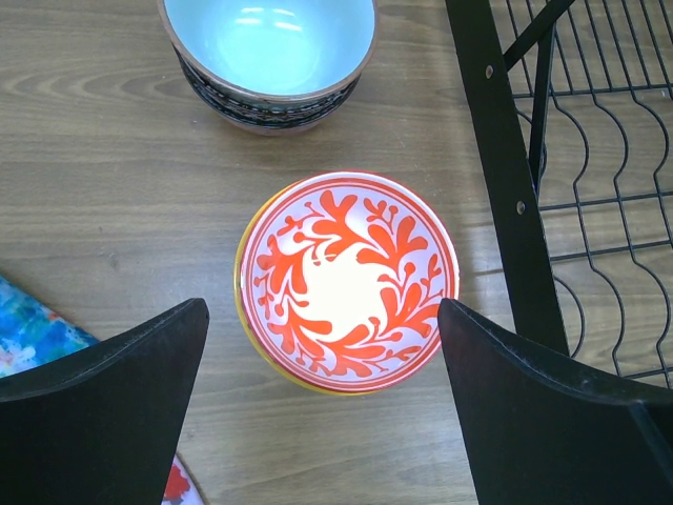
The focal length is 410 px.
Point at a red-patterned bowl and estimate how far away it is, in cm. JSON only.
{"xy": [347, 278], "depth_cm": 25.7}
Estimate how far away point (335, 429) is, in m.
0.275
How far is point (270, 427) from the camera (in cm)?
27.1
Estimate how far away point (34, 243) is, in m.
0.272
